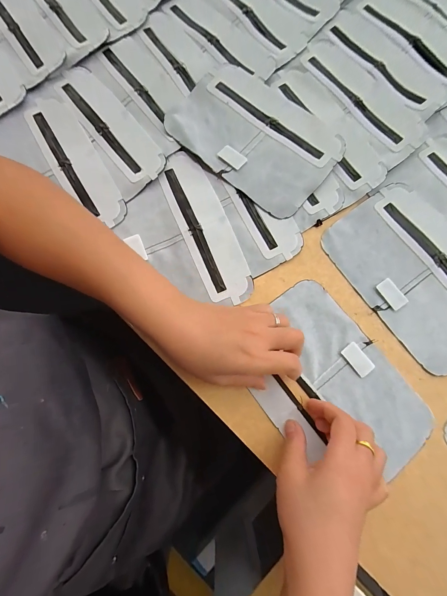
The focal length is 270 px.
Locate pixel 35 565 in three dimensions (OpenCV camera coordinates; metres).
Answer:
(-0.123, 0.176, 0.176)

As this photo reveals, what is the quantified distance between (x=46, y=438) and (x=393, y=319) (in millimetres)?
332

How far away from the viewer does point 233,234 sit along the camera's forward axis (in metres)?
0.299

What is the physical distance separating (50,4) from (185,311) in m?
0.457

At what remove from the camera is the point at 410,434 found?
261 mm

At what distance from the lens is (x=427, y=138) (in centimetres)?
31.3

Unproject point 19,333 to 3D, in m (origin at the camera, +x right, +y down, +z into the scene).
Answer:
(-0.161, 0.028, 0.212)

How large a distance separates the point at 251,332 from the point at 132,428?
0.218 m

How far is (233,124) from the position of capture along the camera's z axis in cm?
31.8

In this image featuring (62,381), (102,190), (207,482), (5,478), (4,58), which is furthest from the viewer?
(207,482)

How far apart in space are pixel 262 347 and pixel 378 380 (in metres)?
0.138

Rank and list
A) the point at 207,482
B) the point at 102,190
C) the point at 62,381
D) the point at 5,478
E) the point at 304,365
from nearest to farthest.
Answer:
1. the point at 5,478
2. the point at 62,381
3. the point at 304,365
4. the point at 102,190
5. the point at 207,482

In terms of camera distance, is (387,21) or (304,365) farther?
(387,21)

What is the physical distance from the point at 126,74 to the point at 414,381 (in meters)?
0.483

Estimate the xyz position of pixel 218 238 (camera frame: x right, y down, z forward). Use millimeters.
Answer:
(-6, -66, 294)

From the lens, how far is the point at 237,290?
28.7 cm

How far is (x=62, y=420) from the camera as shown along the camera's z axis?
0.723ft

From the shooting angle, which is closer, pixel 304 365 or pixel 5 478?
pixel 5 478

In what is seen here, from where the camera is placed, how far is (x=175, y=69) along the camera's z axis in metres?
0.332

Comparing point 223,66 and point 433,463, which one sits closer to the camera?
point 433,463

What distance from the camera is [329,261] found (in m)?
0.298

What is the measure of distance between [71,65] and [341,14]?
352mm

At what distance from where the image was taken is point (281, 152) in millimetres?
310
